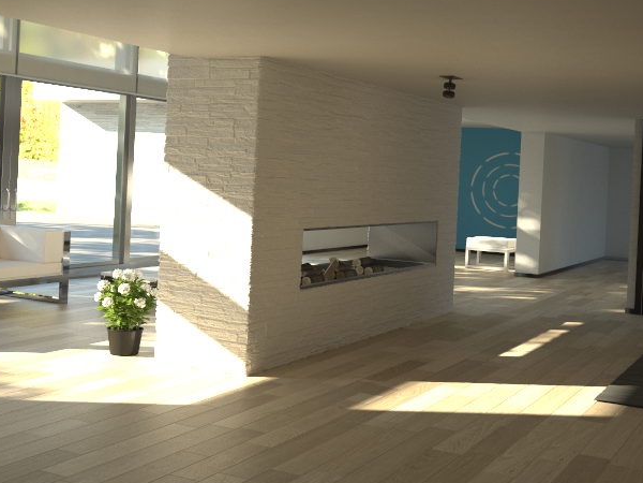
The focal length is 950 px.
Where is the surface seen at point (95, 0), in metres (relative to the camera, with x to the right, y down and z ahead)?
(-0.97, -1.04, 4.03)

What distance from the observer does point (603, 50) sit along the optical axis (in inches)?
191

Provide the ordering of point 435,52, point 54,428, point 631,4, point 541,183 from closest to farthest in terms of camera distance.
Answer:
point 631,4 < point 54,428 < point 435,52 < point 541,183

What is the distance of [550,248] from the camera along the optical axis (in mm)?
13296

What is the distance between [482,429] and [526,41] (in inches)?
77.1

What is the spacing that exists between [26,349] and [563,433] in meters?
3.51

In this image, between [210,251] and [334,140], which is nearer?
[210,251]

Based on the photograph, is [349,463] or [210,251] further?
[210,251]

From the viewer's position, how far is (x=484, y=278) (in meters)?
12.5

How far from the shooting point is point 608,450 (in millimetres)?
4635

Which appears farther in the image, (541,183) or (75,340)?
(541,183)

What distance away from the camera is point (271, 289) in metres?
6.05

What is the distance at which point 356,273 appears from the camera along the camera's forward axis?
25.5ft

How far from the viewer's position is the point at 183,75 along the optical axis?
5.97 m

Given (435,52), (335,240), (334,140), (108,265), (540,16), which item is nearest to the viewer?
(540,16)

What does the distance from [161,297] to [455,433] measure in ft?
7.31

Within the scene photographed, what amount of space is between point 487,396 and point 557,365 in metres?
1.27

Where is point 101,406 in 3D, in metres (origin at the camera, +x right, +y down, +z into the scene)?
(-1.14, 0.85, 4.98)

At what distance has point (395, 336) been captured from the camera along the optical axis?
7.59 metres

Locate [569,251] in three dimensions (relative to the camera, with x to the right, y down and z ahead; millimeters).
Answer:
(3725, 147, 14360)

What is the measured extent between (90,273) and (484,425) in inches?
259

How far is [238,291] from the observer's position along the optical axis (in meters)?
5.86

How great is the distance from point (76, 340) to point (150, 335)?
0.58 m
